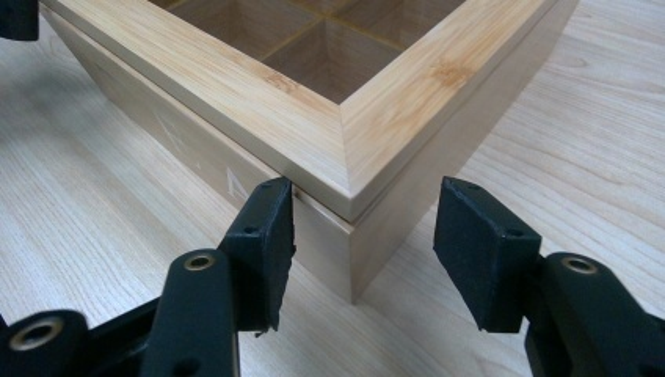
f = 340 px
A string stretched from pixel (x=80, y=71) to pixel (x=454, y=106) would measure 29.6 cm.
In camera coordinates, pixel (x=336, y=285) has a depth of 15.1 cm.
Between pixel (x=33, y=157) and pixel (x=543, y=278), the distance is 28.3 cm.
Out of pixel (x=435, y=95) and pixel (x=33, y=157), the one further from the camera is pixel (x=33, y=157).
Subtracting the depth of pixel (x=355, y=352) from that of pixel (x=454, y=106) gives -3.7 cm.
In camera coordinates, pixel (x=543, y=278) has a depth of 6.6 cm.
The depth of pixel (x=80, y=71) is 26.9 cm.
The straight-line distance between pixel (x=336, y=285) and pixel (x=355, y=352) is 2.9 cm.
